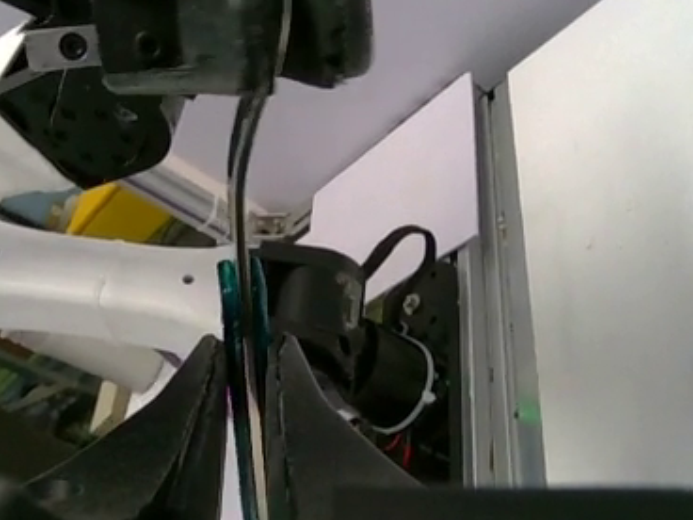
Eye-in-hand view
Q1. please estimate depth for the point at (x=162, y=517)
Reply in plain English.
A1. The range from the camera to the point at (x=162, y=517) is 6.8cm.

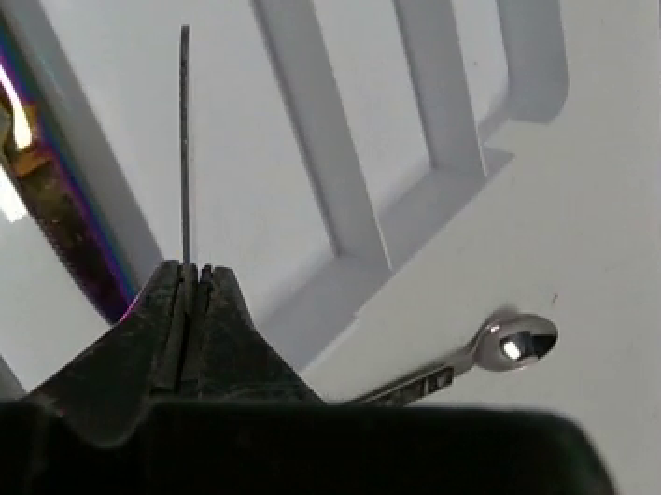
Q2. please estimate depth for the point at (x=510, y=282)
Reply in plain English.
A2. The range from the camera to the point at (x=510, y=282) is 51.1cm.

